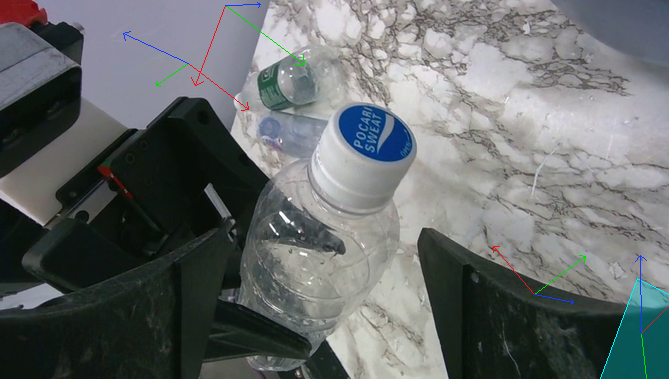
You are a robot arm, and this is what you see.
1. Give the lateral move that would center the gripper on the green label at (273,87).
2.9 inches to the left
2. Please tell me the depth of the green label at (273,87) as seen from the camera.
approx. 17.8 inches
